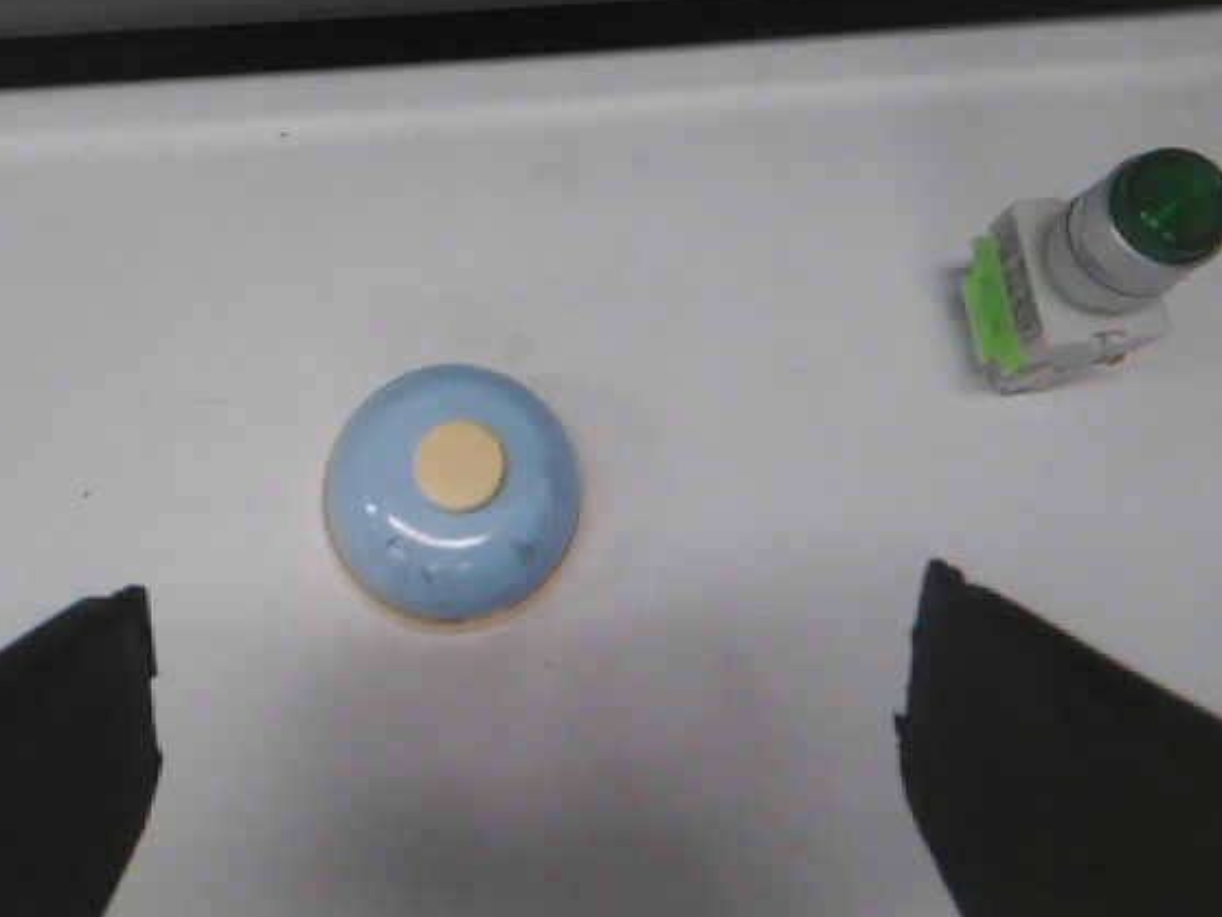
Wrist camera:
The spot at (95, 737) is 16.8 centimetres above the table.
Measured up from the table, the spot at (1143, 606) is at 0.0 centimetres.
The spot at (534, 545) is 2.9 centimetres above the table.
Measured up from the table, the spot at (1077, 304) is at 4.8 centimetres.
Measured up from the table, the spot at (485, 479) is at 3.8 centimetres.
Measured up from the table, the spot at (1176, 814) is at 19.5 centimetres.
